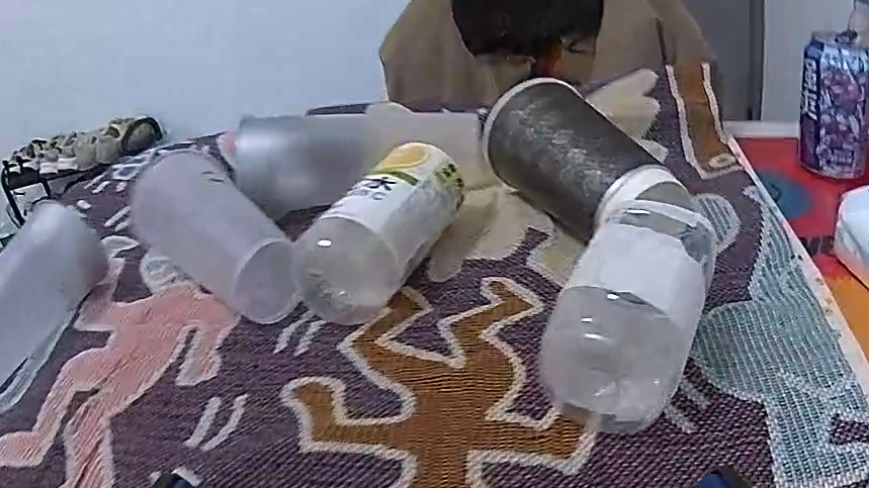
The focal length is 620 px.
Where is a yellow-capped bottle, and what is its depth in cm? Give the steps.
Position in the image: (383, 230)
Edges: (341, 198), (418, 267)
Size in the image = sqrt((418 - 341)**2 + (267 - 198)**2) = 103 px
Real size ~ 6.0 cm
Distance = focal length * real size / size in the image = 620 * 6.0 / 103 = 36.1 cm
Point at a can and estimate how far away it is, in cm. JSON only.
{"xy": [833, 102], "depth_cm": 39.1}
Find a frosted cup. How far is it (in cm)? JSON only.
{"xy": [24, 299], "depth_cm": 37.9}
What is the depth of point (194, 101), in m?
1.845
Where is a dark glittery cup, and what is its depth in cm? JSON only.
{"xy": [570, 165], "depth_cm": 36.2}
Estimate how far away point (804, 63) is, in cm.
40.3
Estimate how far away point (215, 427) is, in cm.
31.2
